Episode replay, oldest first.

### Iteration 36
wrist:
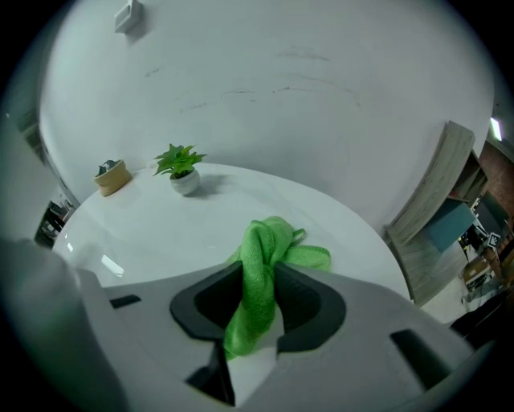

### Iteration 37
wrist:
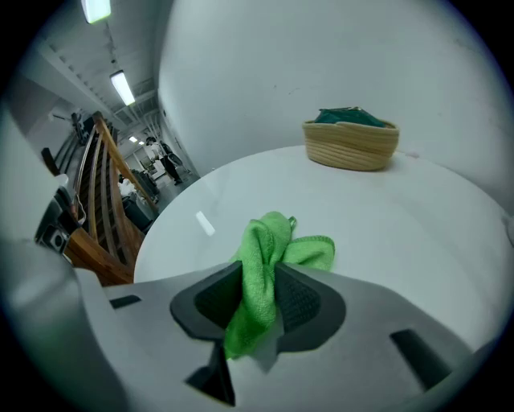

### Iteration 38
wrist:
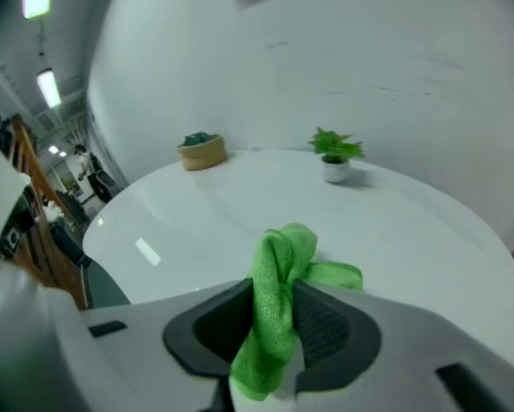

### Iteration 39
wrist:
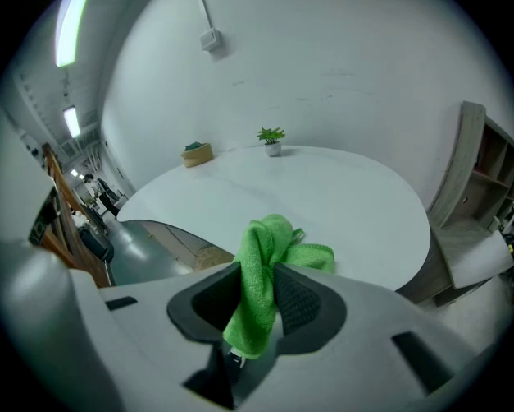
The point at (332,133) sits 41.6 cm from the camera.
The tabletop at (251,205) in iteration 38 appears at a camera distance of 27.7 cm.
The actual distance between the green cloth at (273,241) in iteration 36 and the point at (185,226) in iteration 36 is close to 15.2 cm.
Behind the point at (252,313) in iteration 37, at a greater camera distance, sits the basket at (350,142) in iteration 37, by 8.8 cm.
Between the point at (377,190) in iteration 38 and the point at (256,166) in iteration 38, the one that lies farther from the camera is the point at (256,166) in iteration 38.
